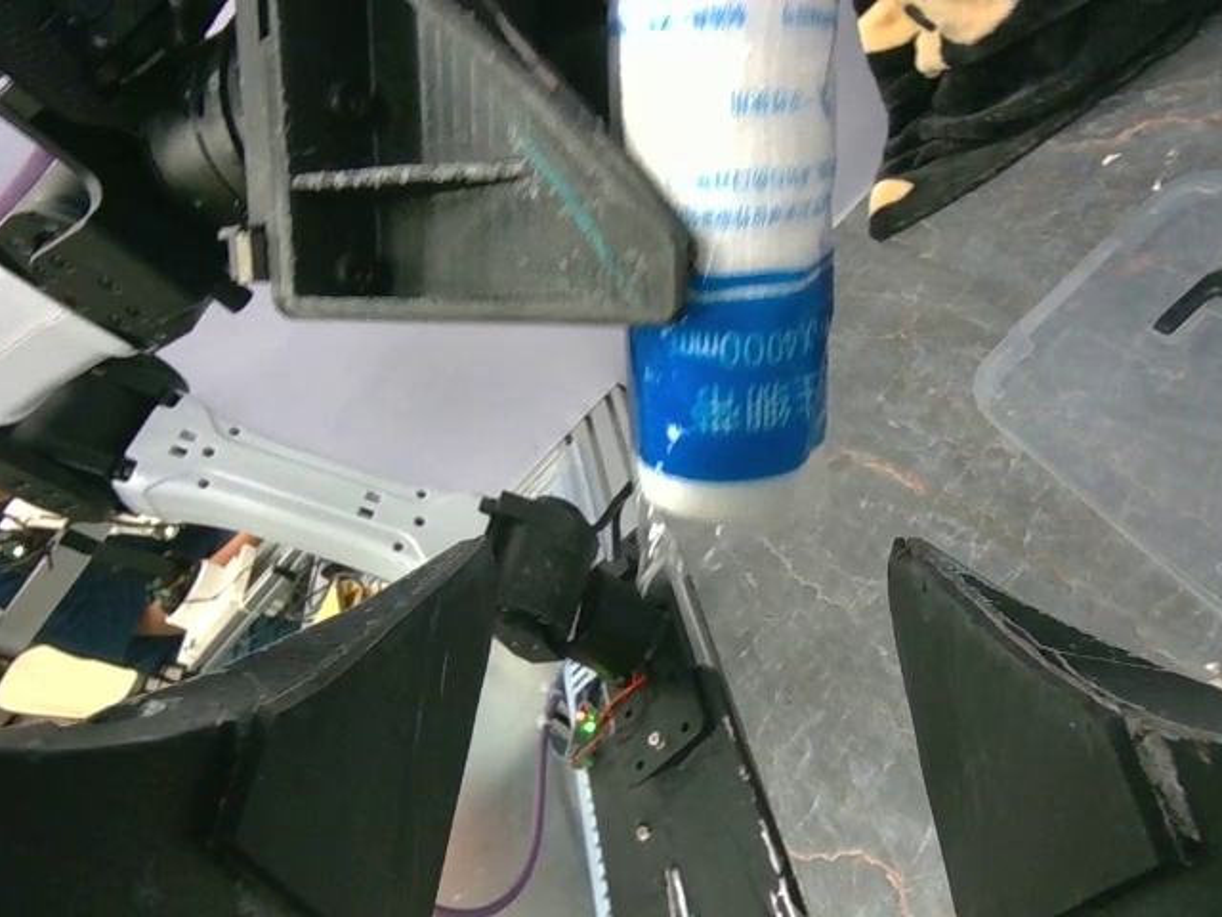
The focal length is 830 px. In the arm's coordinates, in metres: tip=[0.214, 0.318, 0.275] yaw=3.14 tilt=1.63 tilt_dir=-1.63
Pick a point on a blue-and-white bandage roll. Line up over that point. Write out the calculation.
Blue-and-white bandage roll: pixel (728, 90)
Going straight down, the gripper lands at: (1183, 892)
Error right in the image ≈ 0.054 m (as if seen from straight overhead; perspective puts the point's pixel left of the landing spot)
Error up in the image ≈ 0.017 m
Image right, in the arm's axes = (cos(yaw), sin(yaw)) = (cos(3.14), sin(3.14)) = (-1.000, 0.002)
Image up, in the arm's axes = (-sin(yaw), cos(yaw)) = (-0.002, -1.000)
Move = error right × image right + error up × image up = 0.054 × (-1.000, 0.002) + 0.017 × (-0.002, -1.000) = (-0.054, -0.017) m
New position = tip + move = (0.214, 0.318) + (-0.054, -0.017) = (0.160, 0.301) m
Distance to move = √((-0.054)² + (-0.017)²) = 0.057 m
Lined up already (within 0.02 m)? 0.057 ≥ 0.02, so no
